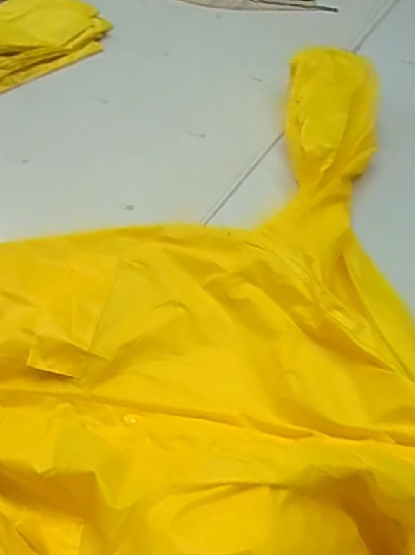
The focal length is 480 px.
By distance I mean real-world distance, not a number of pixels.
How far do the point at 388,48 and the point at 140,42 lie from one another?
56.8 cm

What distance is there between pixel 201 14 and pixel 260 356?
3.044 ft

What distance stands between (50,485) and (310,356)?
0.296 metres

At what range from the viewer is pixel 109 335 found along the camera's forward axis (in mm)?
598

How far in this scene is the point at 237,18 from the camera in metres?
1.121

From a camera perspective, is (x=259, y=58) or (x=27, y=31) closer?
(x=259, y=58)

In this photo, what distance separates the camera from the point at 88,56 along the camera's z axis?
1.080 metres

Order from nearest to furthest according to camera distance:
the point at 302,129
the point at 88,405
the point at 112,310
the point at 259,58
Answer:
the point at 88,405
the point at 112,310
the point at 302,129
the point at 259,58

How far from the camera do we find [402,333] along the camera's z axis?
0.555 metres

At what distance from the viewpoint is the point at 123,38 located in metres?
1.115

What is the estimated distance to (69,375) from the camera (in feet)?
1.890

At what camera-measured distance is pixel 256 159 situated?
83.3cm

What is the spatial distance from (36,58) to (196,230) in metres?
0.667

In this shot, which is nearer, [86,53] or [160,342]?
[160,342]

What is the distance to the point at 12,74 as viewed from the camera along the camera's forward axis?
1014mm

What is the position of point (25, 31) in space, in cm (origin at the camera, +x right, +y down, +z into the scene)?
(-45.8, -61.8, 116.8)

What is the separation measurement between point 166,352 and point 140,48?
31.57 inches

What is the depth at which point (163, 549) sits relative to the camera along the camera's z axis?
286 millimetres

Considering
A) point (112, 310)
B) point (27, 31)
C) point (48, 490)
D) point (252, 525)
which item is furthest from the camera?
point (27, 31)

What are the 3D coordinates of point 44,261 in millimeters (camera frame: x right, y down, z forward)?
(-228, -23, 668)

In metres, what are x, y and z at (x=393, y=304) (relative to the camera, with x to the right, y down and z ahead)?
(0.220, 0.032, 0.581)

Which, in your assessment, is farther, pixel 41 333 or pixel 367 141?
pixel 367 141

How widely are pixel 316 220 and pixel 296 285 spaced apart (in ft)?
0.419
